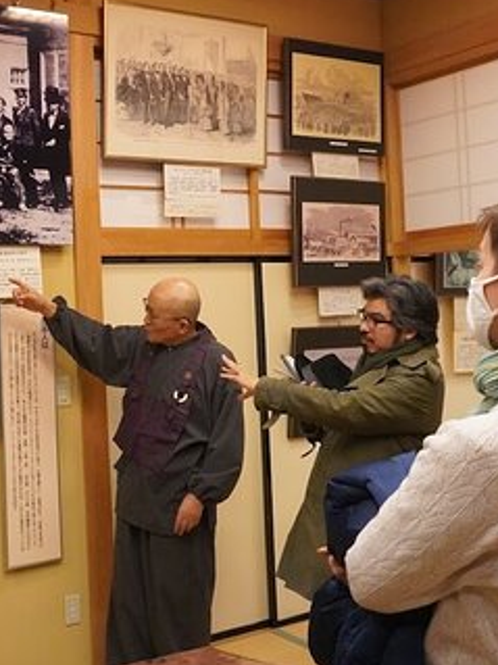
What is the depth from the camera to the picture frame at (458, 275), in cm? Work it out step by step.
Opposite edges: (455, 250), (455, 295)
Actual span parallel to the image plane ≈ 21.2 cm
Span in the image = 295 - 250 = 45 px
Focal length ≈ 900 px
Distance = focal length * actual span / span in the image = 900 * 21.2 / 45 = 424.0 cm
